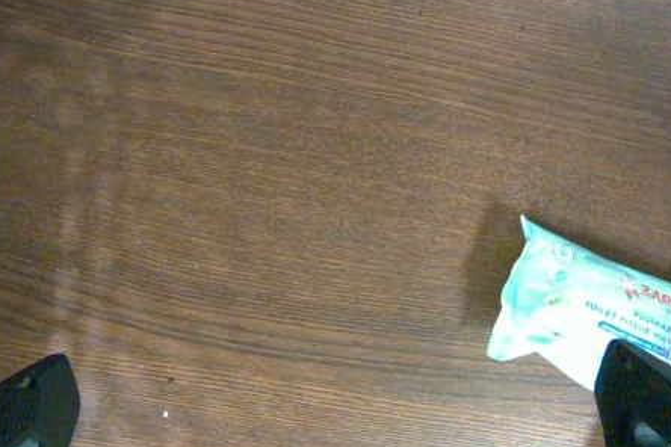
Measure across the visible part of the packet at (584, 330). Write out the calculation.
True size ~ 6.9 cm
Opposite edges: (565, 374), (615, 262)
Size in pixels = sqrt((615 - 565)**2 + (374 - 262)**2) = 123 px
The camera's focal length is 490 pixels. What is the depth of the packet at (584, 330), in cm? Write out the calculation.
Depth = focal length * true size / size in pixels = 490 * 6.9 / 123 = 27.5 cm
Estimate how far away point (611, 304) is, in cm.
26.6
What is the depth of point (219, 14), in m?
0.310
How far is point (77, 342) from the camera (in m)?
0.279
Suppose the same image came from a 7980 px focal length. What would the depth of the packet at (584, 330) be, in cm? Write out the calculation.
Depth = focal length * true size / size in pixels = 7980 * 6.9 / 123 = 447.7 cm
